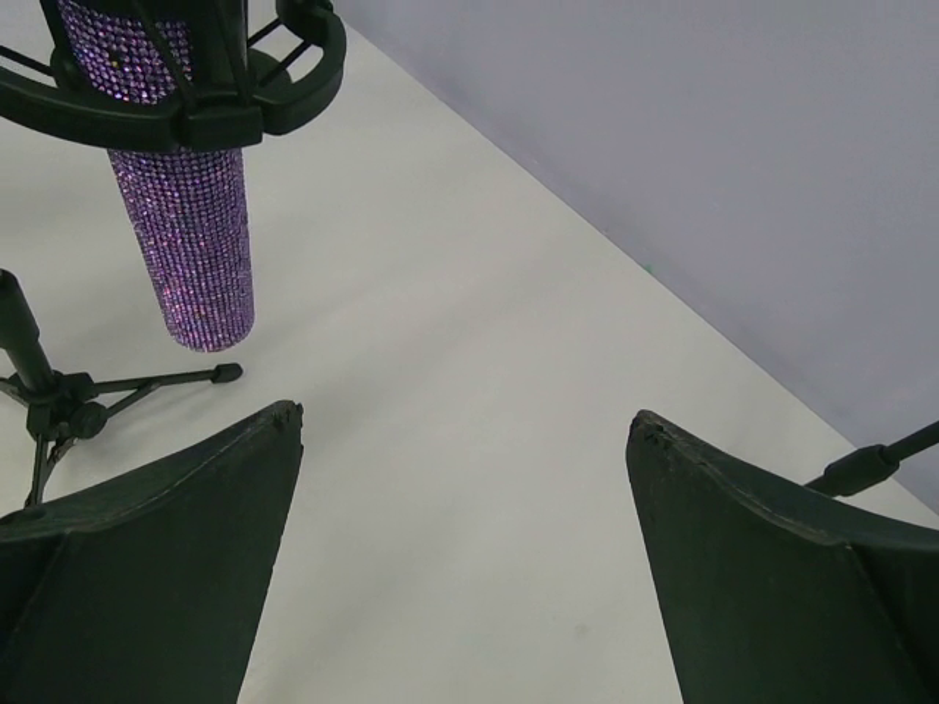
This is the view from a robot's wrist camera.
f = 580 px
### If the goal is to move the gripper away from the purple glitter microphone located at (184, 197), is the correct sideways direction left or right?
right

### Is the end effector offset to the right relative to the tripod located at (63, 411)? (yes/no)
yes

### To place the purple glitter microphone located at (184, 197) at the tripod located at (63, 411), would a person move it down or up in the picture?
down

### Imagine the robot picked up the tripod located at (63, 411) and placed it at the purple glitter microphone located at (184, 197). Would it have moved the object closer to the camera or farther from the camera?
closer

